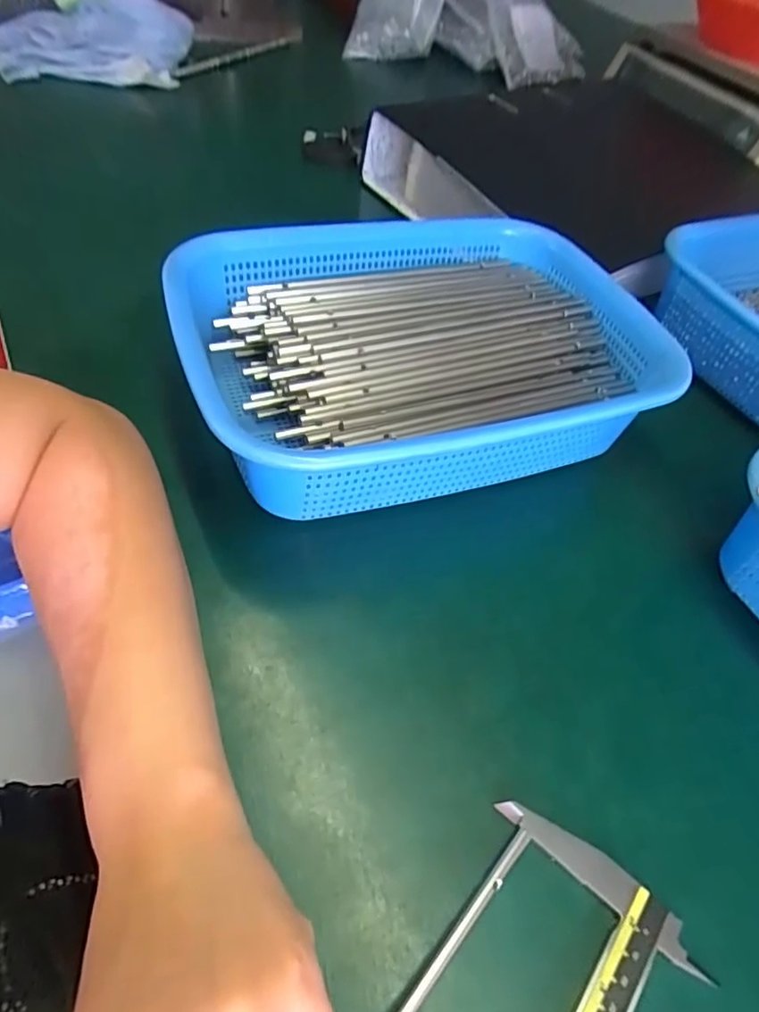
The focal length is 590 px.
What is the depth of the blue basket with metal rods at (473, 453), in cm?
38.0
